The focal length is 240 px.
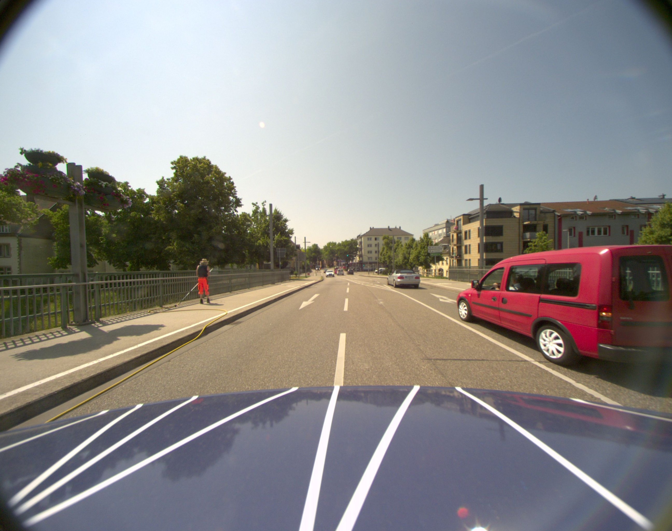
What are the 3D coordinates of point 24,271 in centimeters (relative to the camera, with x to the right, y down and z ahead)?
(-4930, 46, 3723)

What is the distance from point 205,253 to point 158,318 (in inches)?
839

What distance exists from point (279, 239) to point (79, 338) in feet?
77.0

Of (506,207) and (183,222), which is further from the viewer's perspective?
(506,207)

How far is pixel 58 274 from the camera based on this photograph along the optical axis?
4028cm

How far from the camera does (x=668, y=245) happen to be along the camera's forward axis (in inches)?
887

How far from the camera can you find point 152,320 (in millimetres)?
7152

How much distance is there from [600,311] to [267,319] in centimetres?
767

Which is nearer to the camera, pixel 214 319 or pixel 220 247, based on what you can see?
pixel 214 319

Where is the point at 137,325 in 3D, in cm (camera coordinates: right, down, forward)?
(-546, 158, 645)

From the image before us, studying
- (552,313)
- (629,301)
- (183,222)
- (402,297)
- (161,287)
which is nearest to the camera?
(629,301)

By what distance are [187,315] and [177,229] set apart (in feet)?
79.7

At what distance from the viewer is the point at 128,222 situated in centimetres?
2639

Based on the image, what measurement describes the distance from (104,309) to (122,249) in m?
27.3

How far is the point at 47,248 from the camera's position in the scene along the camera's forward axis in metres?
40.2

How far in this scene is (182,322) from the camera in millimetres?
6913

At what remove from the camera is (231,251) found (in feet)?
95.1

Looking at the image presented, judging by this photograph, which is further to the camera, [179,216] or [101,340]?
[179,216]

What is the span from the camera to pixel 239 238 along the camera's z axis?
29.8 meters

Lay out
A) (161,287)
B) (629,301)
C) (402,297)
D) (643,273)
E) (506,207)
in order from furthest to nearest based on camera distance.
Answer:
(506,207), (402,297), (161,287), (629,301), (643,273)

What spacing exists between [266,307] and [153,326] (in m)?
3.93

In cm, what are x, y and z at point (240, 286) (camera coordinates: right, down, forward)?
(-595, 114, 1449)

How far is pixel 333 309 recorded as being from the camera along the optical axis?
9018mm
